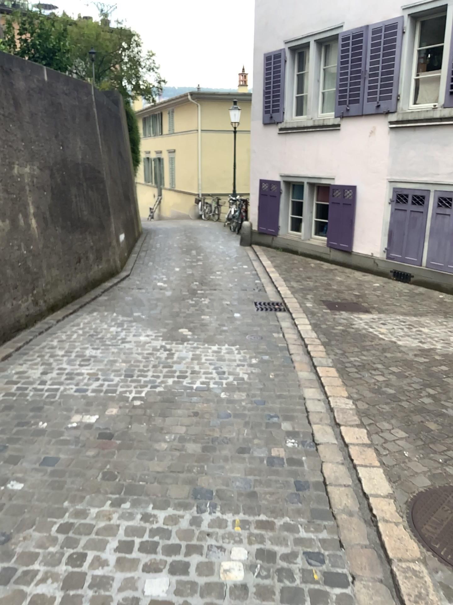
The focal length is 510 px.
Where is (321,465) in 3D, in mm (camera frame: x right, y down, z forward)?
(525, 932, 2791)

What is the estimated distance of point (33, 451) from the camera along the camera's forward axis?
2801 millimetres

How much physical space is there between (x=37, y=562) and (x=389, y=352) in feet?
11.5

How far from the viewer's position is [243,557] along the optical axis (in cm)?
208

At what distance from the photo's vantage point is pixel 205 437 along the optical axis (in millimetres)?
3047

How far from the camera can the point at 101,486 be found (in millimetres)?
2508

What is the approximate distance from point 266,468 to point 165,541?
2.53ft

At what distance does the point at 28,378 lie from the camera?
3809mm

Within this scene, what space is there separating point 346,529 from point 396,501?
0.33 meters

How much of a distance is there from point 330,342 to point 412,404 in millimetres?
1326

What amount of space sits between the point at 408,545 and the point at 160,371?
236cm

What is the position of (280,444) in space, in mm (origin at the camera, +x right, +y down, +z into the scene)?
(327, 878, 3004)

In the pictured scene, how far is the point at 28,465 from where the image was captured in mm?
2662

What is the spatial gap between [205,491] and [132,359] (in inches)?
77.3

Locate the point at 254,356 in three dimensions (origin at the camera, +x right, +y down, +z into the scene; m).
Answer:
(0.26, 0.54, 4.47)

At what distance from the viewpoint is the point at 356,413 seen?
3.35 meters

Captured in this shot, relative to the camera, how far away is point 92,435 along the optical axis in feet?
9.84

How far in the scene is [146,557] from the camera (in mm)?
2055
